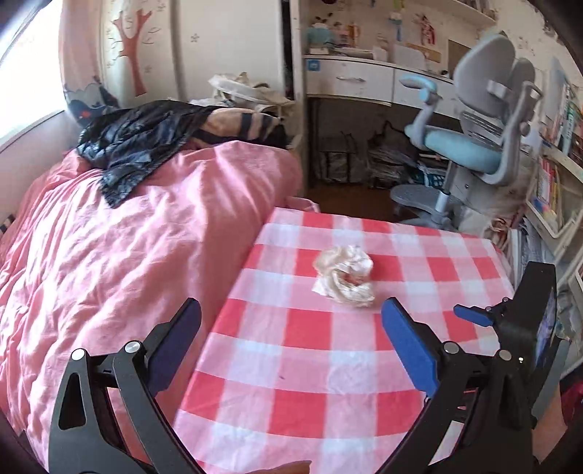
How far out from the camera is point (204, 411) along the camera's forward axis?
173 mm

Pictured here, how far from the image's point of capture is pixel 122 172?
0.414 m

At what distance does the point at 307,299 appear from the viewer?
291mm

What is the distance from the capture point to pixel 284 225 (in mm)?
401

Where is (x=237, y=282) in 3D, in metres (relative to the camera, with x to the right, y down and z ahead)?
(-0.074, 0.063, 0.309)

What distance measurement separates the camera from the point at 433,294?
280 millimetres

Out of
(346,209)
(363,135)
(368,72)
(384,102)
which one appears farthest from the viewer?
(363,135)

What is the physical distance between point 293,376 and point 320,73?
3.536ft

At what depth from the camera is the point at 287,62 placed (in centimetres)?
77.8

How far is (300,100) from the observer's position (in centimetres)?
85.1

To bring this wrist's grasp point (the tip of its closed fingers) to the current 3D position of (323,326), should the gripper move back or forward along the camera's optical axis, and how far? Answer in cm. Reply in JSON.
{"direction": "forward", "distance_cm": 13.1}

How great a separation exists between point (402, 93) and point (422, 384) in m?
1.120

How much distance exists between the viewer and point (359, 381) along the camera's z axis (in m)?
0.203

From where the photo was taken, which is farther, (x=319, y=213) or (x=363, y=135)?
(x=363, y=135)

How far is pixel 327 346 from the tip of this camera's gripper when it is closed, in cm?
15.0

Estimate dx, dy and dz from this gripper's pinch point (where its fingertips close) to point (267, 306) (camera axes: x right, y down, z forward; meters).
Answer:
(-0.029, 0.056, 0.151)

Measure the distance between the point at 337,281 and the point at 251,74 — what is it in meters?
0.995

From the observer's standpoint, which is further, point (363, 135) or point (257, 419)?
point (363, 135)

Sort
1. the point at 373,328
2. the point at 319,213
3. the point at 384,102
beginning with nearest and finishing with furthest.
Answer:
the point at 373,328
the point at 319,213
the point at 384,102

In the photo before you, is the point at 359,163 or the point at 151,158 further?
the point at 359,163

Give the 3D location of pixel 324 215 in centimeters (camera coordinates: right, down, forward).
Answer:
(6.6, -4.1, 42.0)

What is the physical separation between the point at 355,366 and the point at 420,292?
0.497 ft

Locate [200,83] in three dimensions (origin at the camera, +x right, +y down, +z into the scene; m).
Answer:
(-0.449, -0.771, 0.866)

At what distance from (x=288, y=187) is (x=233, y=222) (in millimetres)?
207

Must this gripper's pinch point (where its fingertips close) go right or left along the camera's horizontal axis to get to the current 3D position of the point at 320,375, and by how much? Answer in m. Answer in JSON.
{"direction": "right", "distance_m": 0.033}

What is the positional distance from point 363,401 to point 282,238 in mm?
275

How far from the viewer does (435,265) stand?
320 mm
